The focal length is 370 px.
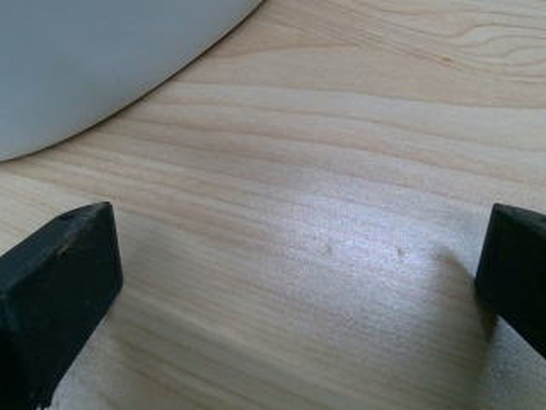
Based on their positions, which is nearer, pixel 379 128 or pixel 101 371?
pixel 101 371

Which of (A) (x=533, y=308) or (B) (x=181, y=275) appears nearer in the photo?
(A) (x=533, y=308)

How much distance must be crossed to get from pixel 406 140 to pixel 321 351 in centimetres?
6.9

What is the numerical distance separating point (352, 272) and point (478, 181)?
0.049m

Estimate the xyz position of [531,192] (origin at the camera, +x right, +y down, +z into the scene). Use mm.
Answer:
(76, -4, 110)

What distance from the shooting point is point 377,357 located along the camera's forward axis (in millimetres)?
90

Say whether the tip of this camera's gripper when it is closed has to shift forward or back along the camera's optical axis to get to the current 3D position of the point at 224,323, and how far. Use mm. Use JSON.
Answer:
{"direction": "back", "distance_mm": 20}

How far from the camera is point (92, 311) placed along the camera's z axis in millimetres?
72

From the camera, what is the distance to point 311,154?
11.4 centimetres

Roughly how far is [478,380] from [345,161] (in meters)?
0.066

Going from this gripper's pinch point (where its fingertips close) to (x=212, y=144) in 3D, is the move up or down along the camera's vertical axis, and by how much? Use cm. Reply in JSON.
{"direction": "up", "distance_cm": 2.5}

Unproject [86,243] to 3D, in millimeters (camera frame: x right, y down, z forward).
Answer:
(-35, 7, 69)

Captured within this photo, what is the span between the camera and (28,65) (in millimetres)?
87

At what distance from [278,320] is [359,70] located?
3.49 inches

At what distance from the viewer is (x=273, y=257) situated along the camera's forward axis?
100 millimetres

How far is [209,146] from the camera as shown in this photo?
0.115 metres

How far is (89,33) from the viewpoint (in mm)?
92

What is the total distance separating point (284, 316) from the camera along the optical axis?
9.3 cm

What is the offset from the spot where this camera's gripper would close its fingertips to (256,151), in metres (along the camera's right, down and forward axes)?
(-0.012, -0.023, 0.002)

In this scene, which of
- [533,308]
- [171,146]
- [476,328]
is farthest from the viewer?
[171,146]

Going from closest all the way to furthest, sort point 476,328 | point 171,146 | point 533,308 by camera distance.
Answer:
1. point 533,308
2. point 476,328
3. point 171,146

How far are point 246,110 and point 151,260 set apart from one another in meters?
0.056

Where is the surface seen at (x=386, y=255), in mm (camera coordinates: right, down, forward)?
(31, 14, 101)

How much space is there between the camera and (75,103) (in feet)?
0.336

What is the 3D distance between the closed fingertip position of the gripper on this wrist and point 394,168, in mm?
35

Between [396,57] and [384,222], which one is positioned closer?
[384,222]

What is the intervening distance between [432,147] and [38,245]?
10.8 cm
